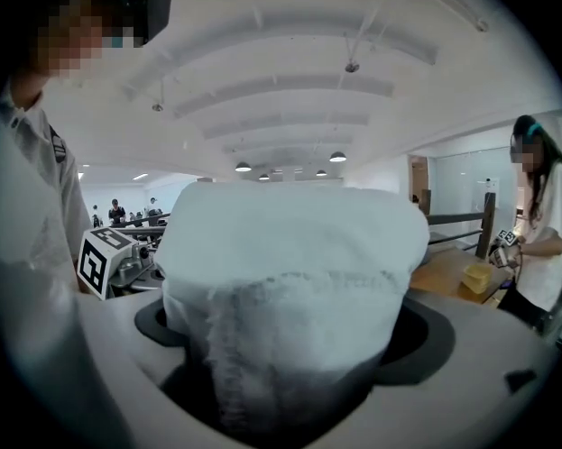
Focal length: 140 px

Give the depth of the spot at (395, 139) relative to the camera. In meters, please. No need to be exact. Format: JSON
{"result_m": 2.6}
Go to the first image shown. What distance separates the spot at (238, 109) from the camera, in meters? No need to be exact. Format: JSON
{"result_m": 3.1}
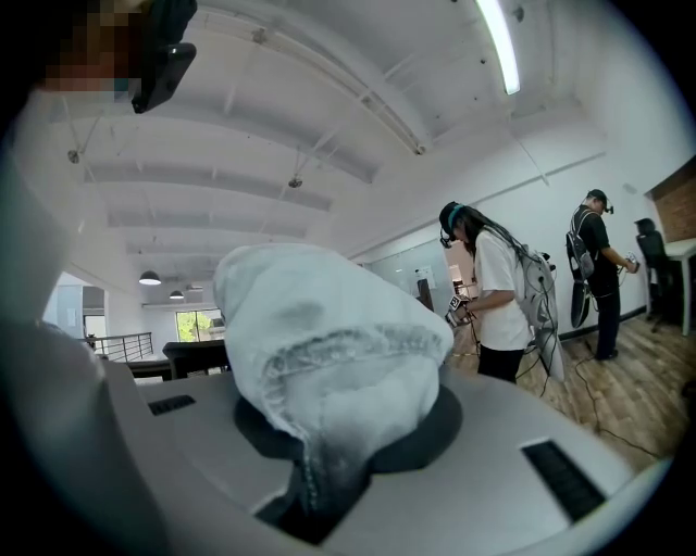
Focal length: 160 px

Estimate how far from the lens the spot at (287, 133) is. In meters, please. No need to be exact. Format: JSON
{"result_m": 2.0}
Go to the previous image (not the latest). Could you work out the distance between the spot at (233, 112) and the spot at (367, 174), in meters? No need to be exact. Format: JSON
{"result_m": 5.0}
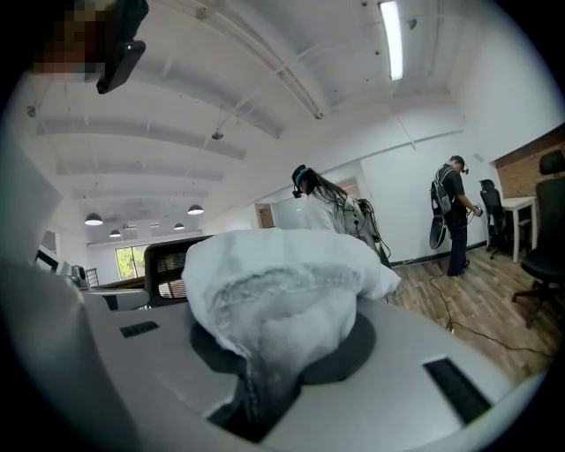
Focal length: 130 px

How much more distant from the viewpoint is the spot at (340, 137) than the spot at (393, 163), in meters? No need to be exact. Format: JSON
{"result_m": 0.4}
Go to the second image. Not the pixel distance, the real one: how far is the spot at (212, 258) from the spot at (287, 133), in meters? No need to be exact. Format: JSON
{"result_m": 4.9}
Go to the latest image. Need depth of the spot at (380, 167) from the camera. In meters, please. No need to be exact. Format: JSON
{"result_m": 2.2}
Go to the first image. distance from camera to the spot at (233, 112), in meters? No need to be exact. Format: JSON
{"result_m": 3.2}
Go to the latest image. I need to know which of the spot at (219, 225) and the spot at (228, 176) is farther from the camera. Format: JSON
{"result": "spot at (219, 225)"}
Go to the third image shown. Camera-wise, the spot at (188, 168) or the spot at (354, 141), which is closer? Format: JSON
{"result": "spot at (354, 141)"}
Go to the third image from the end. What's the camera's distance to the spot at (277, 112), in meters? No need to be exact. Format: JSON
{"result_m": 3.3}
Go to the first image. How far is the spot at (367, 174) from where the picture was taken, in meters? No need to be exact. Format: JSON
{"result_m": 4.5}
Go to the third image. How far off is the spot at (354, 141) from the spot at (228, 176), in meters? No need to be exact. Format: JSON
{"result_m": 4.3}
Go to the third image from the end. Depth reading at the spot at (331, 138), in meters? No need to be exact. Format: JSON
{"result_m": 4.8}
